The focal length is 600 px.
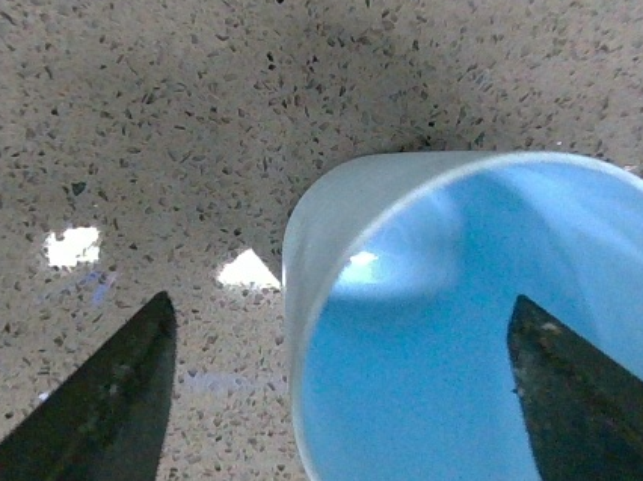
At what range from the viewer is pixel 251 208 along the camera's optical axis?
173mm

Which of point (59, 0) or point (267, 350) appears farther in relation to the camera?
point (267, 350)

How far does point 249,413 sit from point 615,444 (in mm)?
128

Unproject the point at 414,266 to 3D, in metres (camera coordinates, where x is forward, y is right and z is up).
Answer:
(0.185, 0.028, -0.008)

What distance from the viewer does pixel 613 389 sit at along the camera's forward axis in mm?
80

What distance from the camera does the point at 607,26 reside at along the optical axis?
18.6cm

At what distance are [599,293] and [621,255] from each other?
11mm

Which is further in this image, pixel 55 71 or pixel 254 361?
pixel 254 361

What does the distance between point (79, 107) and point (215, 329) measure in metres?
0.07

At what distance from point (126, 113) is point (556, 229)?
0.370 feet

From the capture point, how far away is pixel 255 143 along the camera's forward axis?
169mm

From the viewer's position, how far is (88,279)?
6.56 inches

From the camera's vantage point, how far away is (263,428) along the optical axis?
19.0 centimetres

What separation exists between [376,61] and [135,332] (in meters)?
0.12

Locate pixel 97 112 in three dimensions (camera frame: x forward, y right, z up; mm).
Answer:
(157, -60, 35)

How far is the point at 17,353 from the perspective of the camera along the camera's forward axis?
166 mm

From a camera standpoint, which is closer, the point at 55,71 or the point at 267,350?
the point at 55,71

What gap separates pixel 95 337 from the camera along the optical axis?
17.1cm

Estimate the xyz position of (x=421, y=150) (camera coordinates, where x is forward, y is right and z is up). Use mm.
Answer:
(181, 30, 27)

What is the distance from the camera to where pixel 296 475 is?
7.70 inches

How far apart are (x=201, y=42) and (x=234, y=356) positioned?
0.09m
